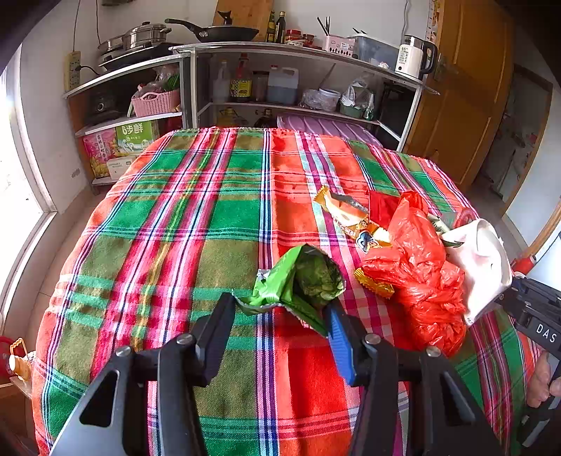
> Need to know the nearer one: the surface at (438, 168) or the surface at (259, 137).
The surface at (259, 137)
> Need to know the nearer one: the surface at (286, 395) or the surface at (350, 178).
The surface at (286, 395)
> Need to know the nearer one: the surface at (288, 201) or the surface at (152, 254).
The surface at (152, 254)
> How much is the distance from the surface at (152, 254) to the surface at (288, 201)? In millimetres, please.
134 mm
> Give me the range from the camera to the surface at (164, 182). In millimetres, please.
216 mm
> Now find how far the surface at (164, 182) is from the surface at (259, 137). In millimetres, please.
165 mm
